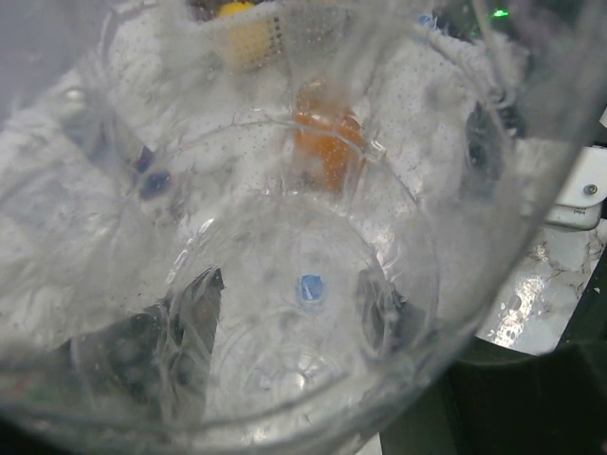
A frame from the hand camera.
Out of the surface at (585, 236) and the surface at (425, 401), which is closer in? the surface at (425, 401)
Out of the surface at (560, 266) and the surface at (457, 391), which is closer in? the surface at (457, 391)
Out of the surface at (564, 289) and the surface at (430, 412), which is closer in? the surface at (430, 412)
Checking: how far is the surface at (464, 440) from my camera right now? 6.0 centimetres
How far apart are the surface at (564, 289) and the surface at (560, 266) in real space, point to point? 2.2 centimetres
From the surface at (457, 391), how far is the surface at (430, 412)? 1.6 centimetres
